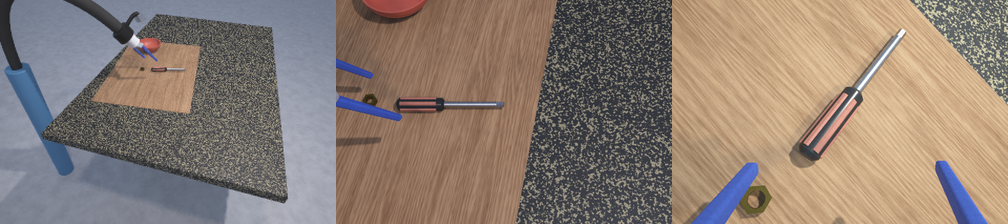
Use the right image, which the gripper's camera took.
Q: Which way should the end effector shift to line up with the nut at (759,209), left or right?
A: Left
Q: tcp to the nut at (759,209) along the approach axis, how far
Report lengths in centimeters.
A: 1.9 cm
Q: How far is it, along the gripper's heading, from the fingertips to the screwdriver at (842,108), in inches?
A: 2.5 in
